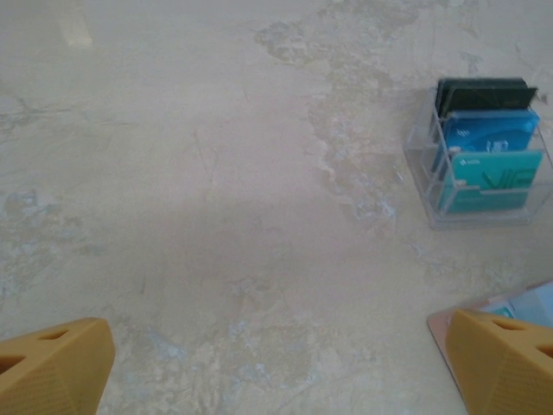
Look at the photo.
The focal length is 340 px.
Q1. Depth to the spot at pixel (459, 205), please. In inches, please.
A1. 12.2 inches

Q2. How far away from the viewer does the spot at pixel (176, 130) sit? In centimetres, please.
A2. 33.9 centimetres

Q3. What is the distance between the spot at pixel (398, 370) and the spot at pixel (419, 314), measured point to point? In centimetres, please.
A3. 4.9 centimetres

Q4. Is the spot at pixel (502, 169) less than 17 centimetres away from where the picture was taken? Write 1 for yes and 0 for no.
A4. 0

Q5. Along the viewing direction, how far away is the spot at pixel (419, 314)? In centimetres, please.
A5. 27.4 centimetres

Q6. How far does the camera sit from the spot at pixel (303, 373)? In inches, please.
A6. 9.6 inches

